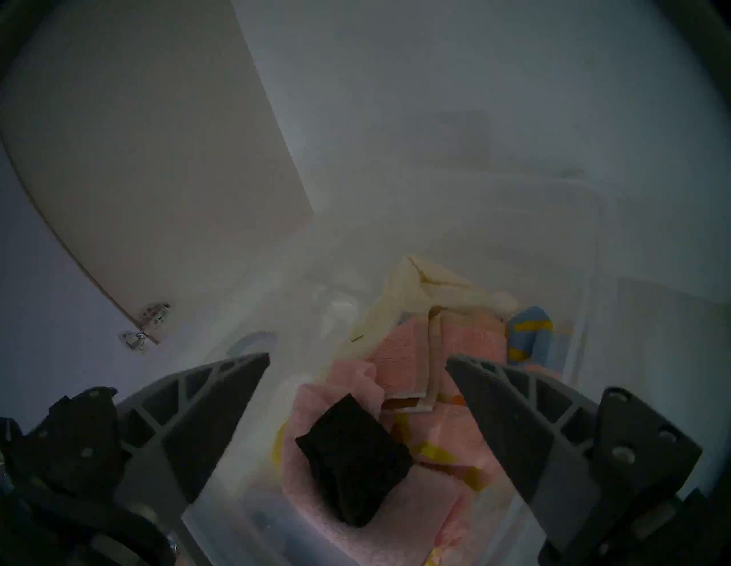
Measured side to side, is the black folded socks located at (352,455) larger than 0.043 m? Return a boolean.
True
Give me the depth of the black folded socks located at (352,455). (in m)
0.225 m
